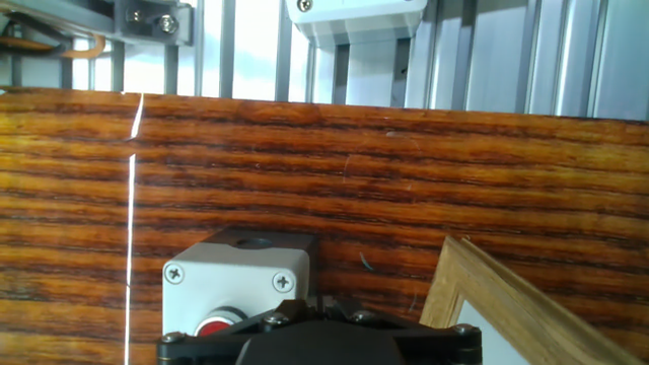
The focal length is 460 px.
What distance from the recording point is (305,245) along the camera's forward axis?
281 mm

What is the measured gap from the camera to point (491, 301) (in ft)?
0.791

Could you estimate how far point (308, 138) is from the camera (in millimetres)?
313

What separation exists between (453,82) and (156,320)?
10.61 inches

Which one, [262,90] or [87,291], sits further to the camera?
[87,291]

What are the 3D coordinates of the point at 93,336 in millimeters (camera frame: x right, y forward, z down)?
(-175, 346, 119)

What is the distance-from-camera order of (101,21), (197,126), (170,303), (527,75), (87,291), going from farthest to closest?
(87,291) > (197,126) > (527,75) > (101,21) > (170,303)

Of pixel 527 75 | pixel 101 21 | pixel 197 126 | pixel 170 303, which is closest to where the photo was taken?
pixel 170 303

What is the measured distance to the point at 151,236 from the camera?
33.2 cm

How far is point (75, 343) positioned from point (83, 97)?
0.603ft

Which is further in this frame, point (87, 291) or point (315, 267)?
point (87, 291)

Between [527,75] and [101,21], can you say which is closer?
[101,21]

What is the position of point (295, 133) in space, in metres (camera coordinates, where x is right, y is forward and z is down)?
(-0.022, 0.313, -0.031)

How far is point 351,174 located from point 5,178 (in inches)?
10.09

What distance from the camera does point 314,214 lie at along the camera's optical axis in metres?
0.317

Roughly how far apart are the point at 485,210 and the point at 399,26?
13.2 centimetres

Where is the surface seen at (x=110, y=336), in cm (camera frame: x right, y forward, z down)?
(-16.3, 34.4, 11.8)

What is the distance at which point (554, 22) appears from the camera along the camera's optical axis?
0.946ft

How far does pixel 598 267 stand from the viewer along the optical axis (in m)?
0.299

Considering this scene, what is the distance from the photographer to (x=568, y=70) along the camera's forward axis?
290mm

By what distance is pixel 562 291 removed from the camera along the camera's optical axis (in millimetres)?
303

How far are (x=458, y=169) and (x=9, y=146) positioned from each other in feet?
1.058

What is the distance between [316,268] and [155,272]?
121 mm
